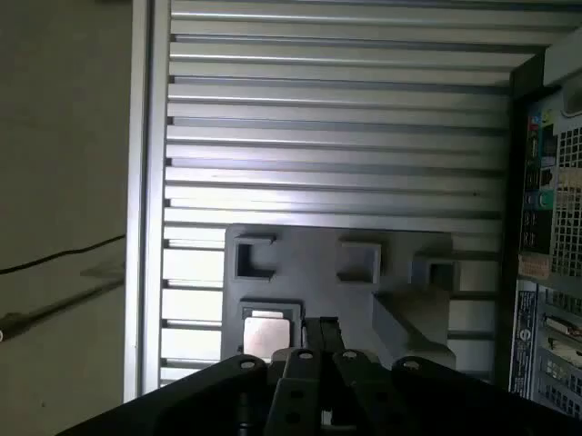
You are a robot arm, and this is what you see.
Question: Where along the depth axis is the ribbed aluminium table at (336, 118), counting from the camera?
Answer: approx. 343 mm

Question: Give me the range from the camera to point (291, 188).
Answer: approx. 347 mm

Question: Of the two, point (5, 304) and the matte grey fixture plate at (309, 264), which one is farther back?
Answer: point (5, 304)

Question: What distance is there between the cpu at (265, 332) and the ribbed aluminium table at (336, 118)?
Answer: approx. 213 mm

